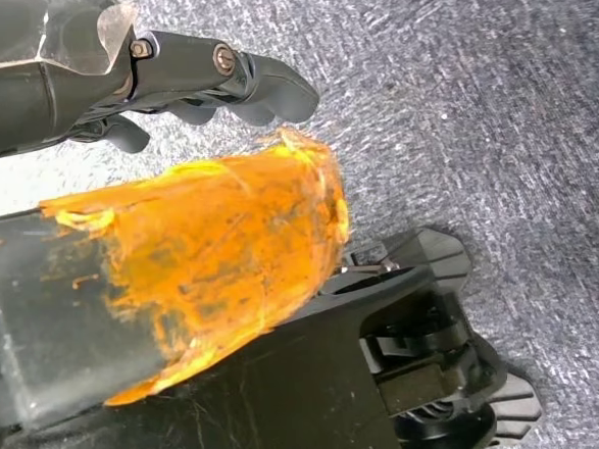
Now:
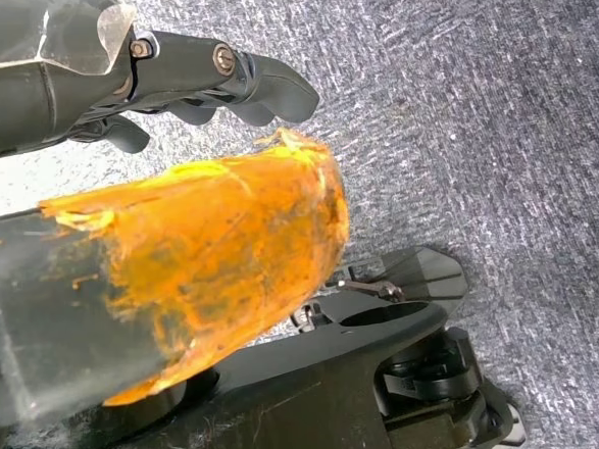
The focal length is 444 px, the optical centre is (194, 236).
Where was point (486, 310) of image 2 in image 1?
[491, 286]
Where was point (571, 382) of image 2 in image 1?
[583, 352]
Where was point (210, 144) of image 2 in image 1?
[207, 144]
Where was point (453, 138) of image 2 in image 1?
[444, 117]
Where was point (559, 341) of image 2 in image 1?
[567, 311]
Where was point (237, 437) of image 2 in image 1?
[223, 386]
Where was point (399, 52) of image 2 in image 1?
[384, 38]
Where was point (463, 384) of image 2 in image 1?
[452, 336]
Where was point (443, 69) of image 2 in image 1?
[429, 51]
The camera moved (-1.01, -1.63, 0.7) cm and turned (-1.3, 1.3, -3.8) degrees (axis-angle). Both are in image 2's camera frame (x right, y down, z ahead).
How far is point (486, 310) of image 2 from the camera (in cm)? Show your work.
Same point in image 1: (491, 286)
Lens distortion: small
With the camera's turn undone = (491, 286) rotated by (1.3, -1.3, 3.8) degrees = (472, 294)
Parallax in y = 294 - 310 = -16 px
Pixels from centre = 294 - 236 = 58 px
Depth = (focal length * move down - pixels from centre * move ahead) / parallax = (444 * (-1.63) - 58 * 0.7) / (-16) = (-723.72 - 40.6) / (-16) = -764.32 / (-16) = 47.8 cm
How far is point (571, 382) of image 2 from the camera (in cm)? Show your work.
Same point in image 1: (583, 352)
Lens distortion: too large to triangulate
Depth by eye: about 44.9 cm
